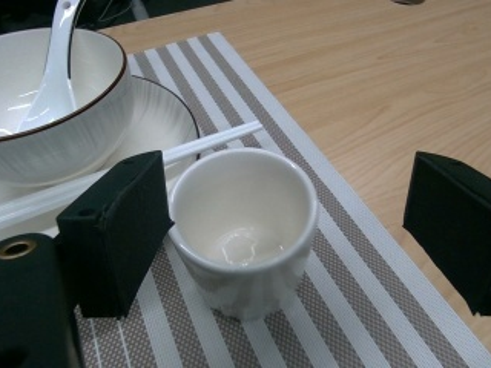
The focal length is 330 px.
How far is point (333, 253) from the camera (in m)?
0.199
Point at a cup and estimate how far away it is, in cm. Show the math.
Location: (243, 195)
Edges: (243, 149), (243, 319)
Size in the image = 319 - 149 = 170 px
Physical size: about 8.5 cm
Depth = focal length * physical size / size in the image = 330 * 8.5 / 170 = 16.5 cm
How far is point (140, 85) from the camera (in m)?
0.250
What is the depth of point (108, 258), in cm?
7.0
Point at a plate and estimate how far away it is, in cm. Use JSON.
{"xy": [164, 128], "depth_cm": 24.6}
